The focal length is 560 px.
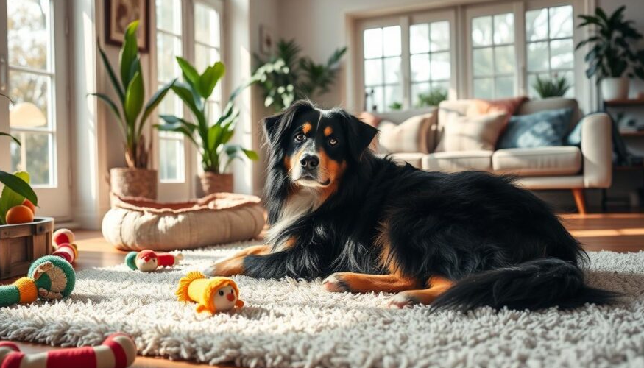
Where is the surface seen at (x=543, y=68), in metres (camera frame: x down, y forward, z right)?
(-1.31, 6.38, 2.52)

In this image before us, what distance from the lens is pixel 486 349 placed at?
3.37ft

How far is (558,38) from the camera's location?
633 cm

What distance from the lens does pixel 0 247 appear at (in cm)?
212

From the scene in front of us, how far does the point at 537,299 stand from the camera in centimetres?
135

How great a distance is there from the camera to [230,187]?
523 cm

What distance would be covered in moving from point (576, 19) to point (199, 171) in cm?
447

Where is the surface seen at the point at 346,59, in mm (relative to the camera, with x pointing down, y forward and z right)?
(-1555, 7034, 305)

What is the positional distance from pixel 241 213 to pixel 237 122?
3.44 metres

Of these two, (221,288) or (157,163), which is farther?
(157,163)

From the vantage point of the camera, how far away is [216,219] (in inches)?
122

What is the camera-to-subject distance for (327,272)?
1.91m

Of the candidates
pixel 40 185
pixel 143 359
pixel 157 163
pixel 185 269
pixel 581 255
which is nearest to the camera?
pixel 143 359

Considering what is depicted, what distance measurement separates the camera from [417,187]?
6.05ft

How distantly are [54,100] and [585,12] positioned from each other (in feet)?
17.8

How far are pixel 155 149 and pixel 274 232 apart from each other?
3250mm

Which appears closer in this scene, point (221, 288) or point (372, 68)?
point (221, 288)

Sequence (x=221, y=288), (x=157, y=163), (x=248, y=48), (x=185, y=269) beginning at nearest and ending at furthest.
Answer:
(x=221, y=288), (x=185, y=269), (x=157, y=163), (x=248, y=48)

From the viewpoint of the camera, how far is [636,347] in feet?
3.39

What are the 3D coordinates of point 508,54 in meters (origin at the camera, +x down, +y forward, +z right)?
(-1.50, 6.52, 2.17)

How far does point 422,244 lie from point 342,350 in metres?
0.64

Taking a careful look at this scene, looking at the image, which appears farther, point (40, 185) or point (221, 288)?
point (40, 185)

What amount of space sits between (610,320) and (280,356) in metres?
0.73
